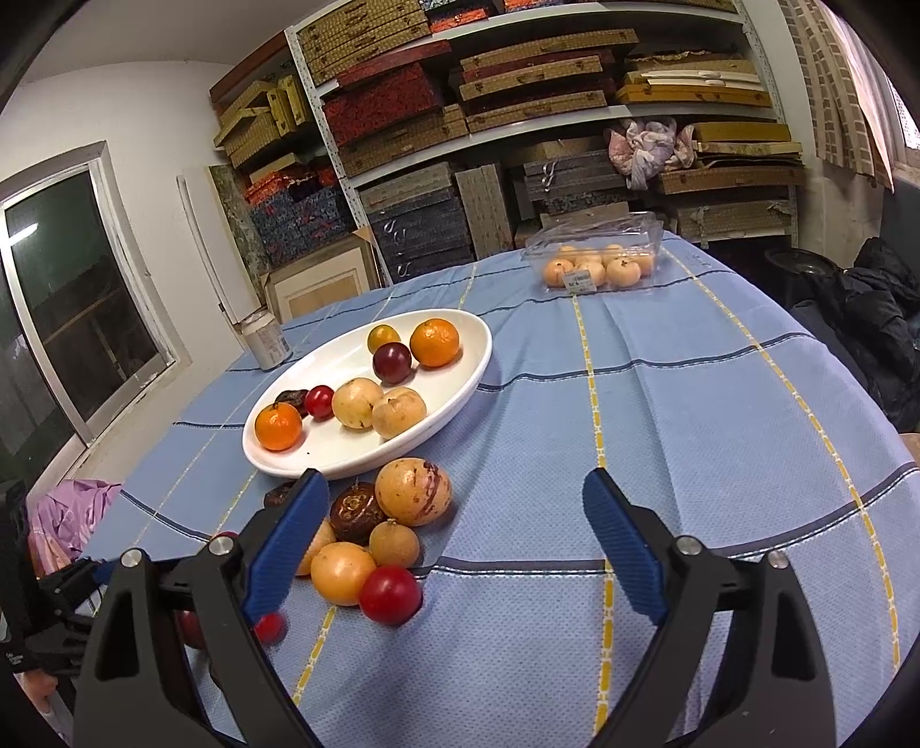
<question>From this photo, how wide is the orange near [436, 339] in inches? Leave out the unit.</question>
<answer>1.9</answer>
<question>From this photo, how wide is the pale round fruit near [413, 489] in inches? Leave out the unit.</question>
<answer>1.7</answer>
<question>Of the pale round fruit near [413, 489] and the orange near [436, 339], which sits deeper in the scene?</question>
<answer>orange</answer>
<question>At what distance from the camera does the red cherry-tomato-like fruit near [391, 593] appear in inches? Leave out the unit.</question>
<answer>5.7</answer>
